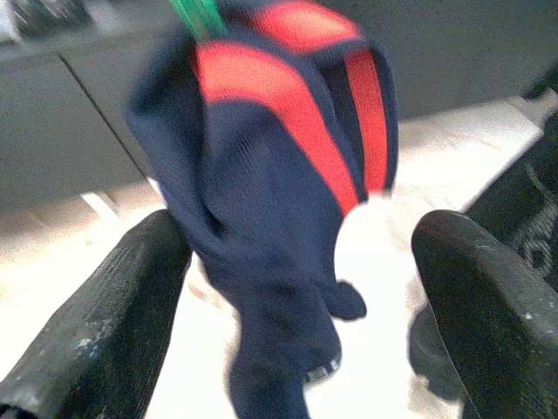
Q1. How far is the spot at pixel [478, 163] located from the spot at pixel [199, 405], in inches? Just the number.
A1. 35.8

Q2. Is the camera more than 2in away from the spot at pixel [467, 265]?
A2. yes

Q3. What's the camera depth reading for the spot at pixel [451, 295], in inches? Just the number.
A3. 3.2

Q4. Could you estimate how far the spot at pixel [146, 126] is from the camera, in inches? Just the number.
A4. 3.3

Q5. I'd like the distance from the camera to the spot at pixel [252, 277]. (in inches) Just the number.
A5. 3.6

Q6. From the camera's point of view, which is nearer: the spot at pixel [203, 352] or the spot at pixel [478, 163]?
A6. spot at pixel [203, 352]

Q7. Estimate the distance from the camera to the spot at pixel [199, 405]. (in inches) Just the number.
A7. 28.3

